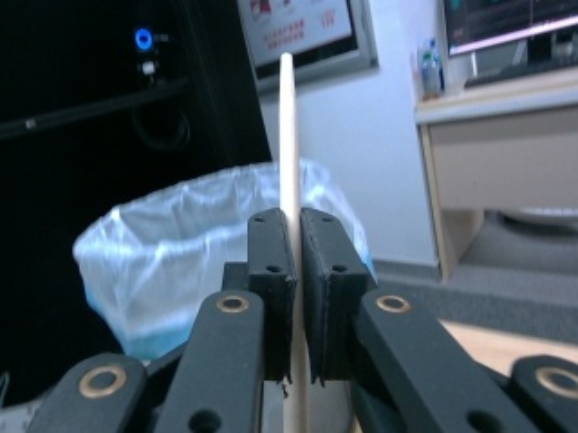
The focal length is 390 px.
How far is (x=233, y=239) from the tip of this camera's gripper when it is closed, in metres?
0.147

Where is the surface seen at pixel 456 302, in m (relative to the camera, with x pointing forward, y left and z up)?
(1.551, -0.633, -0.328)

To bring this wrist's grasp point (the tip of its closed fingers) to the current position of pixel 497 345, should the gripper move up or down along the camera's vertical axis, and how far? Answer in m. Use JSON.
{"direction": "down", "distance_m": 0.148}

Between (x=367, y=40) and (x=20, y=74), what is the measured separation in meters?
1.171

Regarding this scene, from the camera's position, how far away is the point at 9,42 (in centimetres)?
112.0

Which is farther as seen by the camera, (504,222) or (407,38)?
(504,222)

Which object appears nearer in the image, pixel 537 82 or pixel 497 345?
pixel 497 345

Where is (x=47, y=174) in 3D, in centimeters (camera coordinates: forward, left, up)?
(124.0, 80.3, 14.1)

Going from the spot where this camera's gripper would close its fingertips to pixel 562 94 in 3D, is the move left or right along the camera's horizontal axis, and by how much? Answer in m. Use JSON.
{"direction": "right", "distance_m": 0.801}

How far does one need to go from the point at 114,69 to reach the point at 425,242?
4.586 ft

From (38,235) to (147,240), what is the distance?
1056 millimetres

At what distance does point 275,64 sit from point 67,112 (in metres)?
0.875

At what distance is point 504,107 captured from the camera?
4.315 feet

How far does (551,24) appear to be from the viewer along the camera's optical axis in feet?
4.871

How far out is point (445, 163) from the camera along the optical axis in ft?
4.987

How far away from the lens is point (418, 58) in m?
1.471

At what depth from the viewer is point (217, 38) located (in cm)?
151.7

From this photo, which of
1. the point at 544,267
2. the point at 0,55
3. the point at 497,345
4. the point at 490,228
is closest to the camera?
the point at 497,345

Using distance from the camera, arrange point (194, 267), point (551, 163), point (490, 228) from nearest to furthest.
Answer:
1. point (194, 267)
2. point (551, 163)
3. point (490, 228)

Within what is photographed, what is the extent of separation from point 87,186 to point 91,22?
0.573m

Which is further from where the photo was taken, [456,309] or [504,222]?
[504,222]

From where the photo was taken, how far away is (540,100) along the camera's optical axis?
125.1 centimetres

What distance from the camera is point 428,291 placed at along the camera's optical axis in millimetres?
1665

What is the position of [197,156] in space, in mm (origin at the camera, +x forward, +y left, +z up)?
(1706, 405, 267)

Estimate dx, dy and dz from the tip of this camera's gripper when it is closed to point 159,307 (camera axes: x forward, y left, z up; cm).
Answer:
(14.8, 8.8, -5.6)

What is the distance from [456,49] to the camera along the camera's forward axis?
5.524ft

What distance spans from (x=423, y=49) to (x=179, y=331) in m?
1.495
